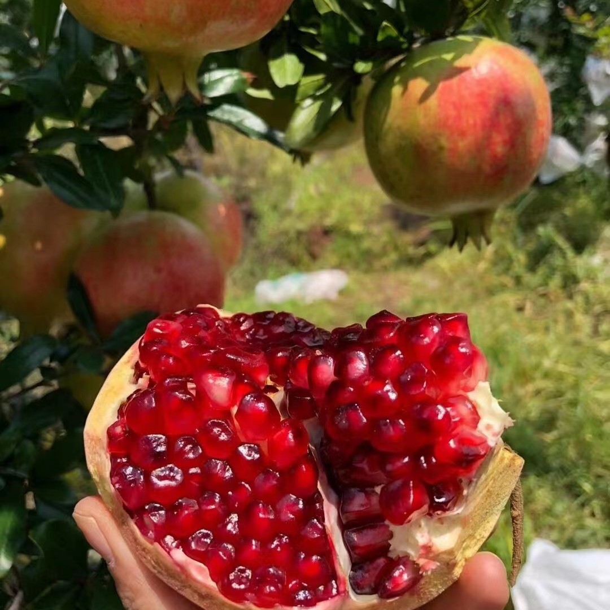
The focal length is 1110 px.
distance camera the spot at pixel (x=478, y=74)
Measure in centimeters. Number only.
47
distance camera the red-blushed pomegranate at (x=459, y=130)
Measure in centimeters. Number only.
47
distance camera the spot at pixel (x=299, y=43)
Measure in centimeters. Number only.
48
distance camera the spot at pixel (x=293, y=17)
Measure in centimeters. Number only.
47
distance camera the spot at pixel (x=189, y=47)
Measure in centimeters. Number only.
39
